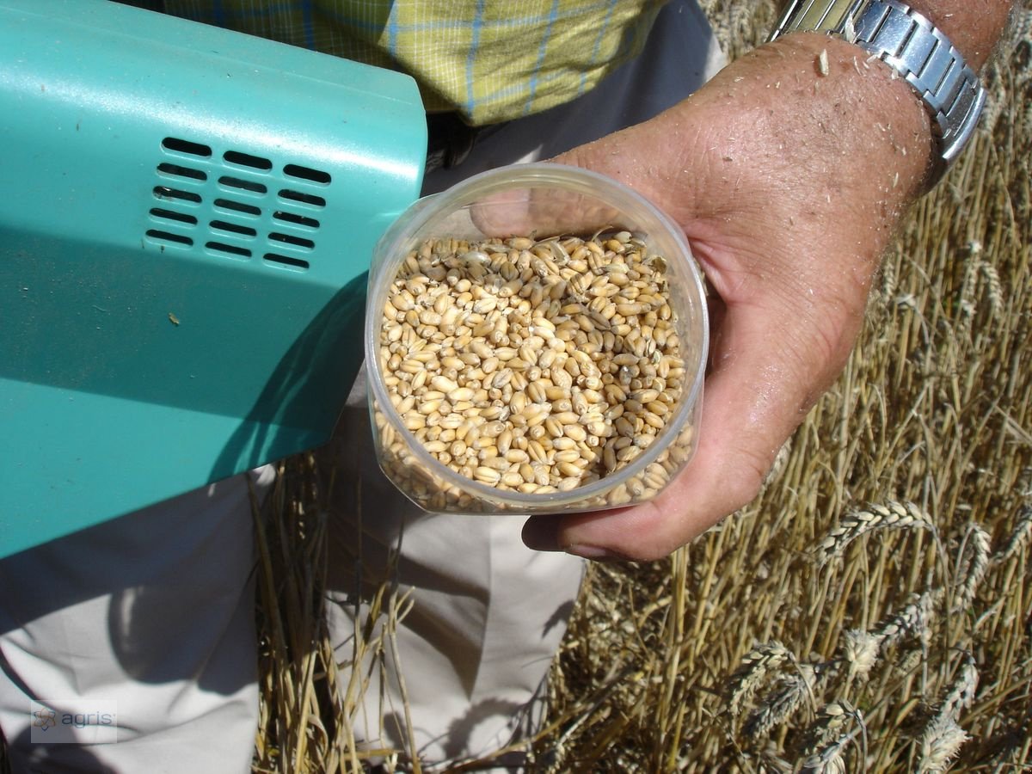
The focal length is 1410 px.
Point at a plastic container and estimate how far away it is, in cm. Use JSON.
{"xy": [536, 218], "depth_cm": 44.3}
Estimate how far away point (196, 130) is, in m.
0.390
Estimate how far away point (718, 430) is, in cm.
44.0
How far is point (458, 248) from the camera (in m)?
0.438
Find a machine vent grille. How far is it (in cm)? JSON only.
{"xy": [236, 205], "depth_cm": 40.5}
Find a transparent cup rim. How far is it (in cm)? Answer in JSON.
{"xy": [479, 193], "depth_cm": 42.3}
